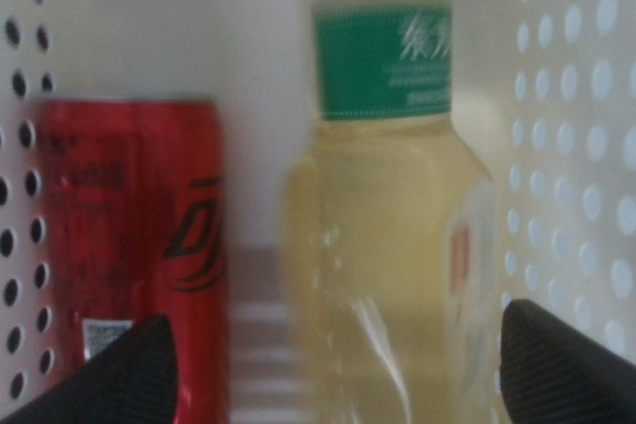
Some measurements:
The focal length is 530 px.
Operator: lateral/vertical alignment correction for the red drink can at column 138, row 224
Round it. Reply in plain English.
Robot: In the plane at right angles to the fingers, the tool must move to align with the red drink can at column 138, row 224 by 7 cm to the left and 0 cm up.
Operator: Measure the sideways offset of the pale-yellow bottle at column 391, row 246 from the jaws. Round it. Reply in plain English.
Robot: The left/right displacement of the pale-yellow bottle at column 391, row 246 relative to the tool tip is 2 cm to the right.
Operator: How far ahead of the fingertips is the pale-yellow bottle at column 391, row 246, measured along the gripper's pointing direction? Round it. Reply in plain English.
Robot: Depth-wise, along the approach, the pale-yellow bottle at column 391, row 246 lies in front of the fingers by 9 cm.
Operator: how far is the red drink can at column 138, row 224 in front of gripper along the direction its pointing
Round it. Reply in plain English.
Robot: Projected onto the approach axis, the distance from the fingertips to the red drink can at column 138, row 224 comes to 7 cm.
